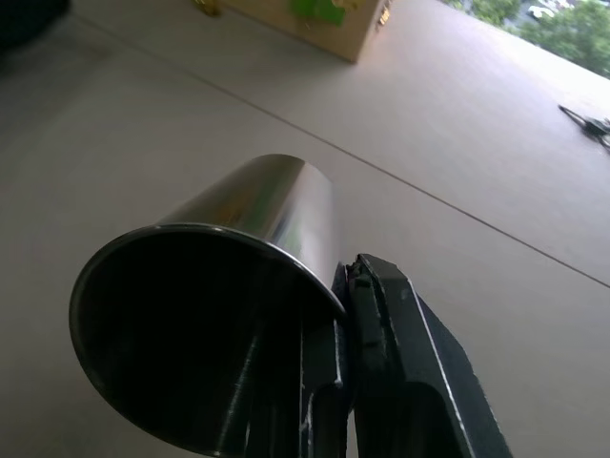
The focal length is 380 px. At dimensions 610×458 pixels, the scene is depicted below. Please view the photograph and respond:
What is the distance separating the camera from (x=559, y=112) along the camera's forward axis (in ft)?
1.375

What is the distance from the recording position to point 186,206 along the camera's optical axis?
0.075 meters

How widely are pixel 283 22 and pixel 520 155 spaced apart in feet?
0.851

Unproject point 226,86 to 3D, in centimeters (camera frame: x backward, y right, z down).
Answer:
(-31.1, -6.2, -11.8)

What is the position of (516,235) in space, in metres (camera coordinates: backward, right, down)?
(-0.271, 0.155, 0.005)

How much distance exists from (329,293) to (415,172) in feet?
0.800

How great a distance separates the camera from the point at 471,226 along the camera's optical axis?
26.6cm

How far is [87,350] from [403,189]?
0.239m

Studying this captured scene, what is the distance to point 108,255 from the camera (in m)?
0.067

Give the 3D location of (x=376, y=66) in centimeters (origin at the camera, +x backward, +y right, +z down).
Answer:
(-37.9, 7.6, -16.5)

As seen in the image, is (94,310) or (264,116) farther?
(264,116)

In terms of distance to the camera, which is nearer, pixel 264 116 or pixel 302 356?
pixel 302 356

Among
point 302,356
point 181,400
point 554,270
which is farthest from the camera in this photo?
point 554,270

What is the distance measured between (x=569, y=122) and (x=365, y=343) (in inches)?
18.41

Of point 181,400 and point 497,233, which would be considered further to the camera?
point 497,233

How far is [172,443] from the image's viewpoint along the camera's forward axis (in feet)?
0.271

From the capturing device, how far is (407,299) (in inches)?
2.71

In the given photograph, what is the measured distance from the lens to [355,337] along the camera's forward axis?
0.219 feet

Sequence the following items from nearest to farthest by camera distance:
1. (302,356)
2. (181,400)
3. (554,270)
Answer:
(302,356) < (181,400) < (554,270)

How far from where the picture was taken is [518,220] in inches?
11.11

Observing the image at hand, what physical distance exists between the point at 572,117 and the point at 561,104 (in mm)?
23

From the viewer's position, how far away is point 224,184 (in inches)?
3.65

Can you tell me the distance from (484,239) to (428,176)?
2.52 inches
